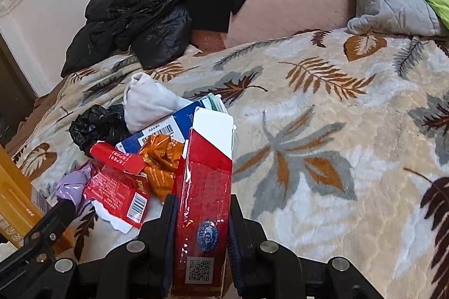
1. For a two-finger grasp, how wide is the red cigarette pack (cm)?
It measures about 2.2 centimetres.
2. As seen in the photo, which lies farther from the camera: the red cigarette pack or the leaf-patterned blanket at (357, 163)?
Farther: the leaf-patterned blanket
